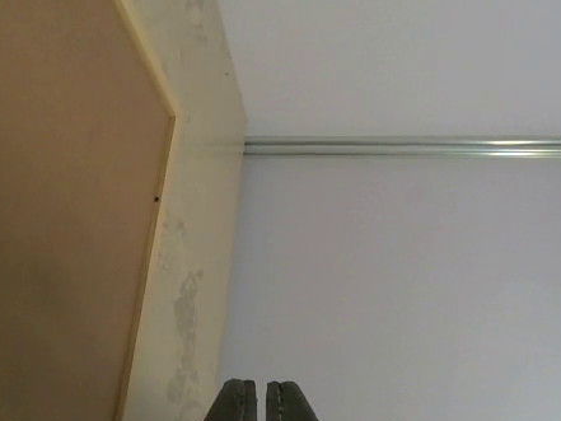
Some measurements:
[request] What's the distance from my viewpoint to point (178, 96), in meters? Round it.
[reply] about 0.52 m
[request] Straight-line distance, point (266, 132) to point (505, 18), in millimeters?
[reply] about 432 mm
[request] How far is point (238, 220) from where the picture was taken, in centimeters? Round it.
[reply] about 89 cm
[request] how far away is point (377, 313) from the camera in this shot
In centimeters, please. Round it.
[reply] about 80 cm
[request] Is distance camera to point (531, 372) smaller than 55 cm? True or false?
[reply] false
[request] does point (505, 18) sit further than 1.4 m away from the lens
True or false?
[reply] false
